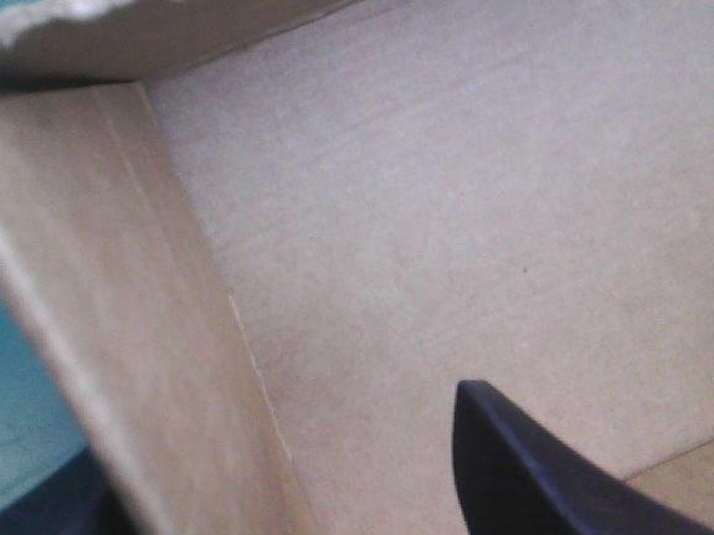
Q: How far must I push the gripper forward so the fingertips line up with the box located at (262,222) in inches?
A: Something like 3.5 in.
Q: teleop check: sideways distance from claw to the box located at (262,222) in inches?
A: Roughly 0.7 in left.
